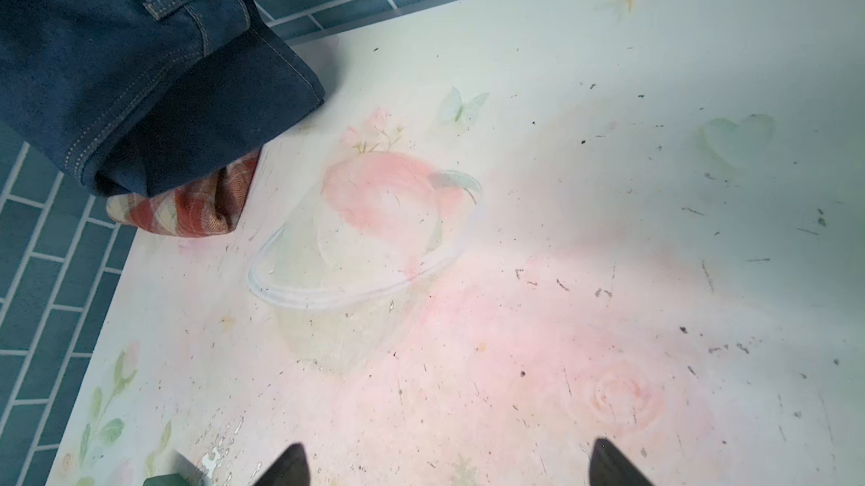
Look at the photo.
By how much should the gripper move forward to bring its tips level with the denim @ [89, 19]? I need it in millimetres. 250 mm
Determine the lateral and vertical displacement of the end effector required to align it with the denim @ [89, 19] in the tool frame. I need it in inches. 9.9 in to the left, then 4.1 in up
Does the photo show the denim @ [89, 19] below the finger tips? no
